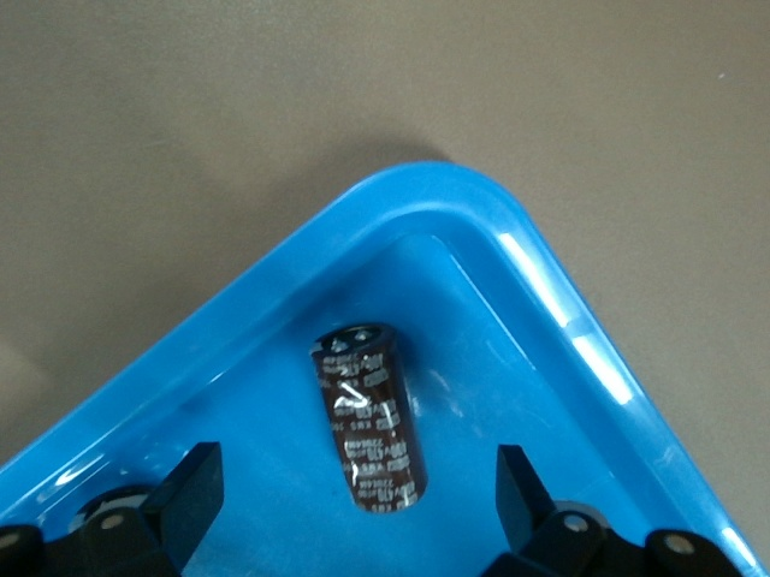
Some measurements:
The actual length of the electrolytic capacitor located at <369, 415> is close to 0.06 meters.
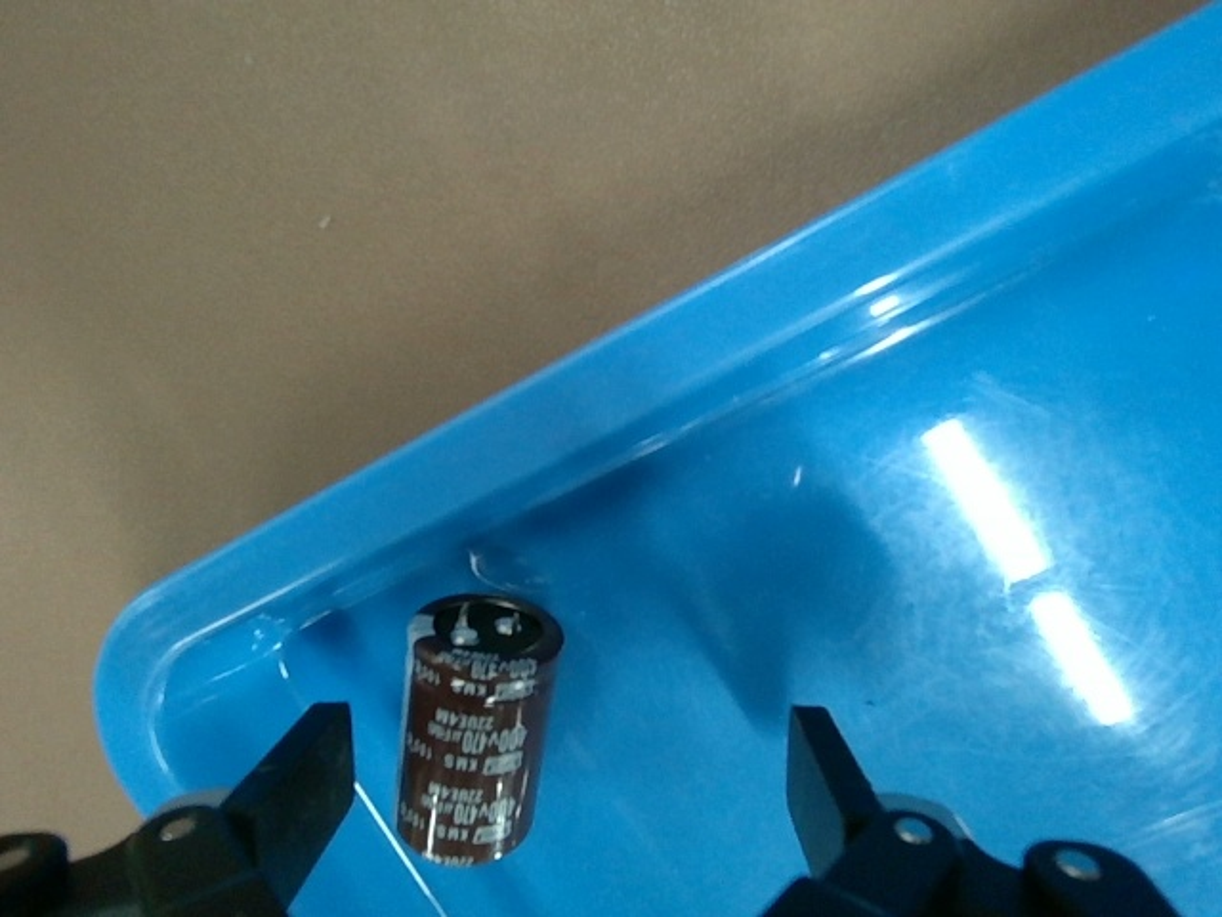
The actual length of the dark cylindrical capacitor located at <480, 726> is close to 0.05 meters.
